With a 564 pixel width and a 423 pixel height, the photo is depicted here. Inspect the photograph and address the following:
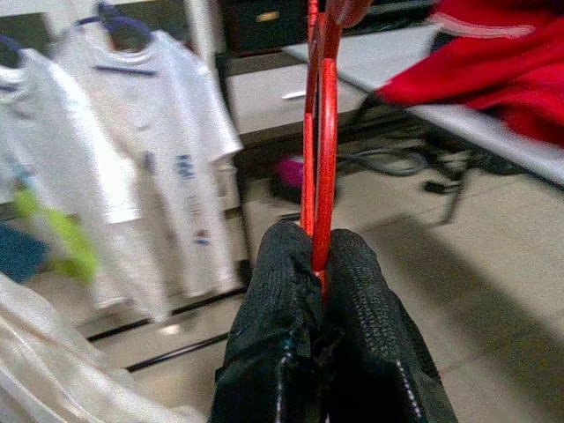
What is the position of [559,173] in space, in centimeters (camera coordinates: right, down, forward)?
(25.9, -3.2, 33.1)

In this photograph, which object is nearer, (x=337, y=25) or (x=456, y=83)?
(x=337, y=25)

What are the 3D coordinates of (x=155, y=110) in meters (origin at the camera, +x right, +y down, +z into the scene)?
(-0.222, -0.171, 0.630)

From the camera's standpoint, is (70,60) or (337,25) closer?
(337,25)

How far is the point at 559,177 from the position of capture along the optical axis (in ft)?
1.075

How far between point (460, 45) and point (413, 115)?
3.88 inches

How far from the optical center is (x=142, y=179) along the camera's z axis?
685 mm

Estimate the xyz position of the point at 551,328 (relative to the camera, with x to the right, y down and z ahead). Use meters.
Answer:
(0.704, 0.315, 0.928)

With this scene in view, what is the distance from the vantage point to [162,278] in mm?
797

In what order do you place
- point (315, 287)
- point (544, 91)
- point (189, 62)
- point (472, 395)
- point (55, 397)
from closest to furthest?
1. point (315, 287)
2. point (55, 397)
3. point (544, 91)
4. point (189, 62)
5. point (472, 395)

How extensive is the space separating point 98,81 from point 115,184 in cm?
19.7

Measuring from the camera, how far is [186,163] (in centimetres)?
66.3

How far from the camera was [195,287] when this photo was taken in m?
0.823

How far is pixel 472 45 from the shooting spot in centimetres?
43.7

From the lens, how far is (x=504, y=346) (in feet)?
2.978

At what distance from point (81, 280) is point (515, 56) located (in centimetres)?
92.2

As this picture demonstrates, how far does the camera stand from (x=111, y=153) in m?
0.568

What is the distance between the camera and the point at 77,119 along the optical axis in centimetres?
54.1

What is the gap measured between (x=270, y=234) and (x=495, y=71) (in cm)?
45.1

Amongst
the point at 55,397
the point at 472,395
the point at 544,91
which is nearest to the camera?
the point at 55,397

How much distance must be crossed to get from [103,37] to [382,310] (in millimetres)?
720

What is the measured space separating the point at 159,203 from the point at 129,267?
14.9 centimetres

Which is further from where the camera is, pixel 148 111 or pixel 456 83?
pixel 148 111
